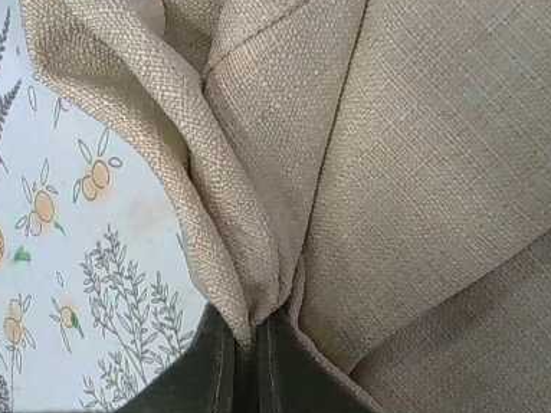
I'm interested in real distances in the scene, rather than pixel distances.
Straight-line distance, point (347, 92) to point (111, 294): 11 centimetres.
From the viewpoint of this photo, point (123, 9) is 12 centimetres away.
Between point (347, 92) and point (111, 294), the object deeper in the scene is point (111, 294).
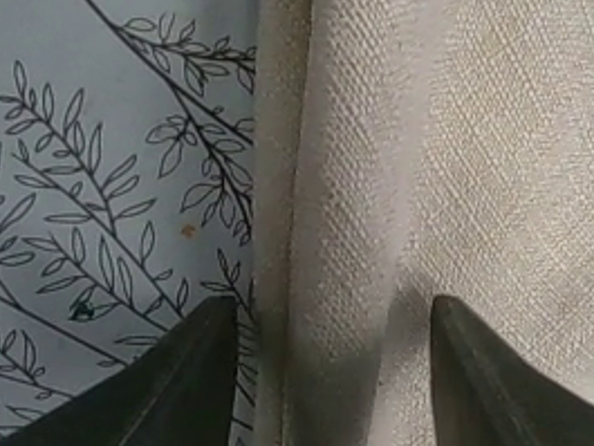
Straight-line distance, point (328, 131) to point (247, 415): 6 centimetres.
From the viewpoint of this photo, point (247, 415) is 16 centimetres away.
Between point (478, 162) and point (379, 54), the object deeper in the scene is point (478, 162).
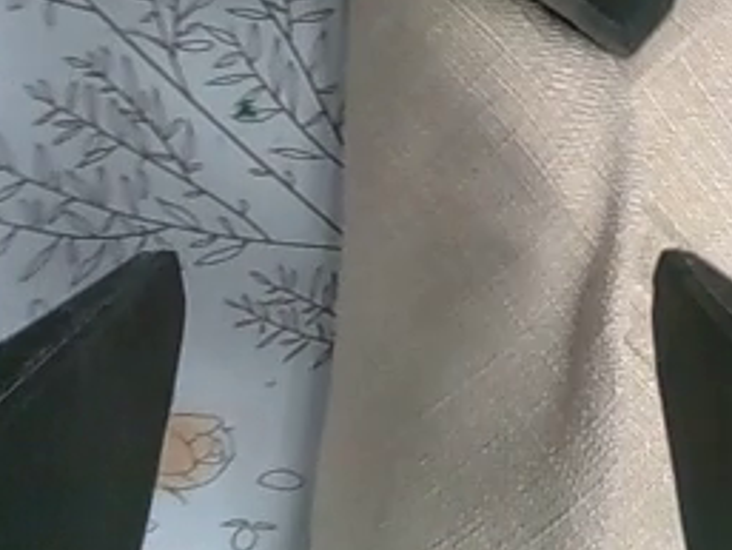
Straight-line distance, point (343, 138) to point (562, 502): 7 centimetres.
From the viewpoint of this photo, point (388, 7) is 17 centimetres away.
